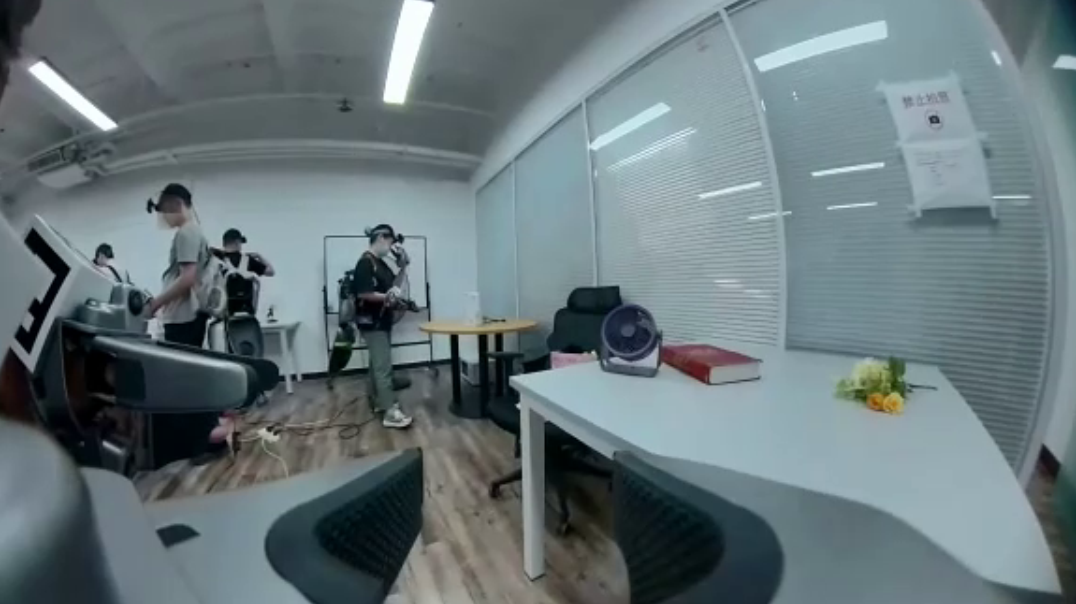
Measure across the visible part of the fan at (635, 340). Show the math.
True size ≈ 16.8 cm
Edges: (599, 340), (661, 340)
Size in the image = 661 − 599 = 62 px
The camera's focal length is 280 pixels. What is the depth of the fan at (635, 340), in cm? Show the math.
Distance = focal length × true size / size in the image = 280 × 16.8 / 62 = 75.9 cm
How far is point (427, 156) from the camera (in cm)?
328.7
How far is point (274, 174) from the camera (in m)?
2.886
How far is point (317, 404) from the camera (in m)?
2.423
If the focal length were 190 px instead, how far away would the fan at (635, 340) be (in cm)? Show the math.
Distance = focal length × true size / size in the image = 190 × 16.8 / 62 = 51.5 cm
